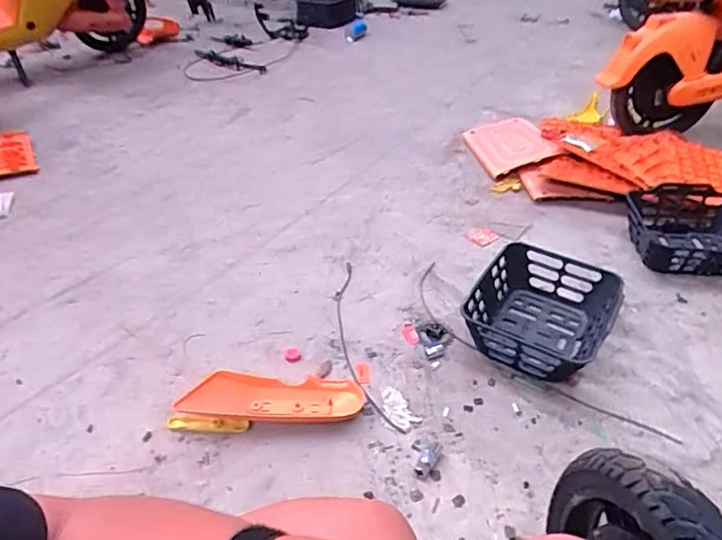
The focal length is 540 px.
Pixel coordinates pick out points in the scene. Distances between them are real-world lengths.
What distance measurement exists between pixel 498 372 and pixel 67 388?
0.881 m

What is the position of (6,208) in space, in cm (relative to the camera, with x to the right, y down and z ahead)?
(-99.9, -17.3, 152.6)

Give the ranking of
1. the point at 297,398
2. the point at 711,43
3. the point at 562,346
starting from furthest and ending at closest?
the point at 711,43 > the point at 562,346 > the point at 297,398

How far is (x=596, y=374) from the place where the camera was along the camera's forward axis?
1164 millimetres

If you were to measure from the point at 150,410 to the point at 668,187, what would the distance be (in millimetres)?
1562

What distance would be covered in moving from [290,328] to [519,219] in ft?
2.811

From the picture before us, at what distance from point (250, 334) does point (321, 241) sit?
15.06 inches

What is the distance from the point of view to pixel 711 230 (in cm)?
163.6

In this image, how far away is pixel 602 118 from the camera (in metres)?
2.283

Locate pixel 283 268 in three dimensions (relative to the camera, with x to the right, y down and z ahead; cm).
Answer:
(-20.0, -0.3, 141.0)

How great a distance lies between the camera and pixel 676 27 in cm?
194.4

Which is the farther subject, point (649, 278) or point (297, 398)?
point (649, 278)

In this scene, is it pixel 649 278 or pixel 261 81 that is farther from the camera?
pixel 261 81

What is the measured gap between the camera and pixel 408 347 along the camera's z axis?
121.5cm

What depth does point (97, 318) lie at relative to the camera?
1236 mm

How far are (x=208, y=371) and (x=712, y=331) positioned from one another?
1181 millimetres

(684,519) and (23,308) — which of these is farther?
(23,308)

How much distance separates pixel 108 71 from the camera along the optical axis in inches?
81.98

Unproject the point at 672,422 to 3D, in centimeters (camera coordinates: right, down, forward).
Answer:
(62.4, 30.6, 108.5)

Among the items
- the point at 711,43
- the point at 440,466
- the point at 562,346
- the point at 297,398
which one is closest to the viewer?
the point at 440,466

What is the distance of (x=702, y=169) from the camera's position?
1.756m

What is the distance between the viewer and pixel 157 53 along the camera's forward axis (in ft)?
6.758

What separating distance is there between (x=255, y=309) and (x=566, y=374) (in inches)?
27.58
